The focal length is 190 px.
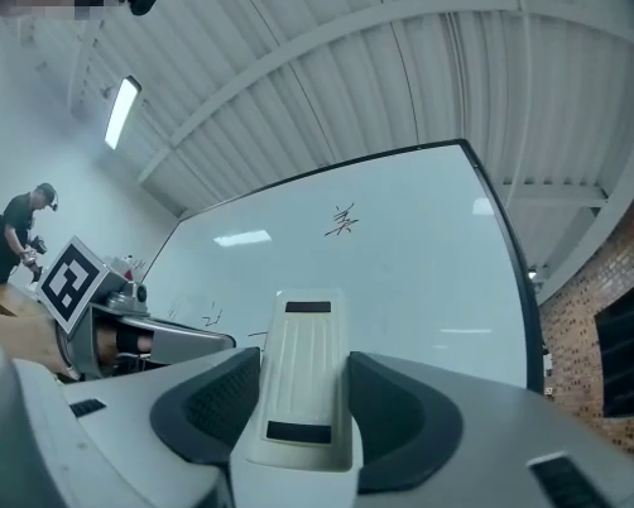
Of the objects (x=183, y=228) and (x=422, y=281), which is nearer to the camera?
(x=422, y=281)

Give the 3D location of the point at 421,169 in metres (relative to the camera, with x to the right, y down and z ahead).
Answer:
(0.192, -0.155, 0.314)

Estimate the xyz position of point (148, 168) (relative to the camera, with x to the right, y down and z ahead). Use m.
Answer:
(-2.158, -1.117, 1.848)

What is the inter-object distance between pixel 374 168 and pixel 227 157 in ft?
5.788

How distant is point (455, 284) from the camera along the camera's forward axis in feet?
0.630

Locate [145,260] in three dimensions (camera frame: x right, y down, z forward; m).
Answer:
(-2.372, 0.084, 2.104)

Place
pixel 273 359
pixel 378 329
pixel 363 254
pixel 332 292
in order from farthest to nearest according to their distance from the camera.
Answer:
pixel 363 254, pixel 378 329, pixel 332 292, pixel 273 359

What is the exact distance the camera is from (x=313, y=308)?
0.389ft

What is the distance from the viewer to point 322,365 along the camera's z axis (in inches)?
3.80

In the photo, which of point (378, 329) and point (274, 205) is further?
point (274, 205)

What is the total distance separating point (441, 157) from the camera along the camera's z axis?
1.011 feet

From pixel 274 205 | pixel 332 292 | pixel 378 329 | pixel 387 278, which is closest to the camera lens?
pixel 332 292

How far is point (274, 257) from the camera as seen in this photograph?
1.169ft

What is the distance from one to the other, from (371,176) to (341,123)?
3.658 feet

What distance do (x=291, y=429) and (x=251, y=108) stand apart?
169.4 cm

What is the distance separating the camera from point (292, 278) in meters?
0.307

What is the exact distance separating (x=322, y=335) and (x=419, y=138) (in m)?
1.507

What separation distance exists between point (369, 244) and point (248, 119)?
1.570m

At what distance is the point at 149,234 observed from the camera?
86.94 inches

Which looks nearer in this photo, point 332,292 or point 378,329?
point 332,292

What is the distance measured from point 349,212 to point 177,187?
2813 mm

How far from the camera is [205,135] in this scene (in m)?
1.460

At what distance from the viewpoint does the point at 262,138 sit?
1.402m
